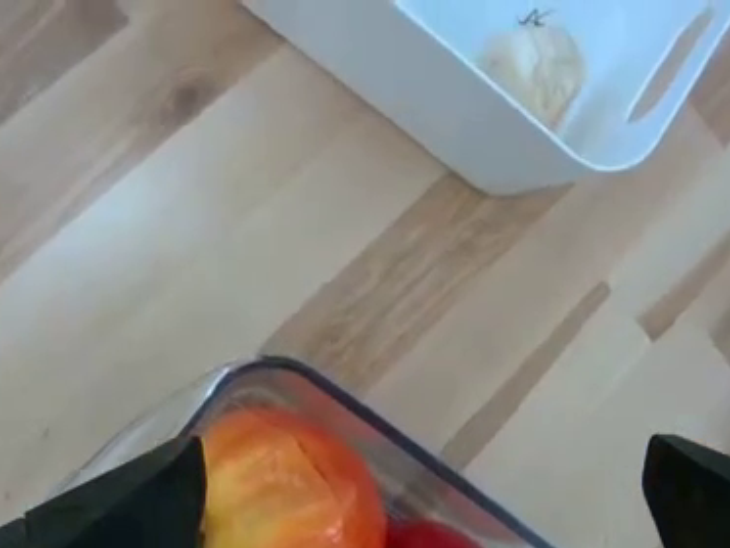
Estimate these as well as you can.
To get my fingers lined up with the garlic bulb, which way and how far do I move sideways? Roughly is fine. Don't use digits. Seven centimetres right
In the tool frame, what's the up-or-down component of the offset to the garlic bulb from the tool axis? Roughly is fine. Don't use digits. Nine centimetres up
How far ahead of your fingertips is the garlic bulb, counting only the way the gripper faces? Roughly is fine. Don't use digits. Twenty-three centimetres
